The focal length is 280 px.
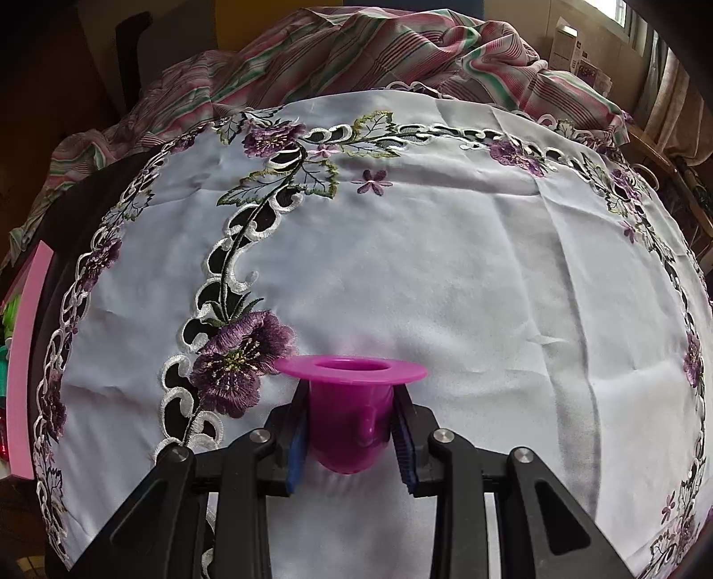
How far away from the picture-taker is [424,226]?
16.3 cm

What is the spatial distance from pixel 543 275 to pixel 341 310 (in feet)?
0.426

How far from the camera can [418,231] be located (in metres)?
0.161

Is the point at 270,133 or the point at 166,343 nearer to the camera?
the point at 166,343

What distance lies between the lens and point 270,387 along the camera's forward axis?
125mm

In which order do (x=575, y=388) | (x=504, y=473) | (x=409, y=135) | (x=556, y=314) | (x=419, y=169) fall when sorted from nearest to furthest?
(x=504, y=473), (x=575, y=388), (x=556, y=314), (x=419, y=169), (x=409, y=135)

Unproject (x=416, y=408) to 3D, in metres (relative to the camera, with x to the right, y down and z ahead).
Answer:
(0.025, 0.037, 0.097)

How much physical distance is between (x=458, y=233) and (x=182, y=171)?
26.3 cm

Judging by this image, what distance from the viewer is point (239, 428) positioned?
116 millimetres

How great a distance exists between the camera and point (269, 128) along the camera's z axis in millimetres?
228

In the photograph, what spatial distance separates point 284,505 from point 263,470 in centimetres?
5.3

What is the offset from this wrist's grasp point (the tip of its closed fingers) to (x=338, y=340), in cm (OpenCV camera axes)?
(-0.7, -2.2, 0.5)

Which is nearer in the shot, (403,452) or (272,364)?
(403,452)

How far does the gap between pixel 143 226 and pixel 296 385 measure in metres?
0.200

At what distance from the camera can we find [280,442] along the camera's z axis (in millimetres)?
77

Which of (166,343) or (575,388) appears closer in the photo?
(575,388)

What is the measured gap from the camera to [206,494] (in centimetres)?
6.4

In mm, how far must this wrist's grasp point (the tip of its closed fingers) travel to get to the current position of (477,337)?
69

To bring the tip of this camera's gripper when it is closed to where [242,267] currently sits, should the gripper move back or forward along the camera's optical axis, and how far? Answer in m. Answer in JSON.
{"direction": "forward", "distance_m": 0.028}

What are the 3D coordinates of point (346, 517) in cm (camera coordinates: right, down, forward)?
(-0.2, 9.1, 9.6)

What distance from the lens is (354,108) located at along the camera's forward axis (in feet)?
0.762

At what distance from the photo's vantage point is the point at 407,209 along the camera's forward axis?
0.169m

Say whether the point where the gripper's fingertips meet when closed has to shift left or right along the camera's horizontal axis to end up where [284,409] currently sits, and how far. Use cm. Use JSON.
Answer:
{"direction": "left", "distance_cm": 2.6}

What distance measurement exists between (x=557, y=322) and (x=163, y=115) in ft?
2.286

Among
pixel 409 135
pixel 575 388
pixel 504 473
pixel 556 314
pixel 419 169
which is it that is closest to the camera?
pixel 504 473

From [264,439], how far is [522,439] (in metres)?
0.117

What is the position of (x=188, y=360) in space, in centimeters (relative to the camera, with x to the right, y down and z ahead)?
(-9.0, 2.7, 13.1)
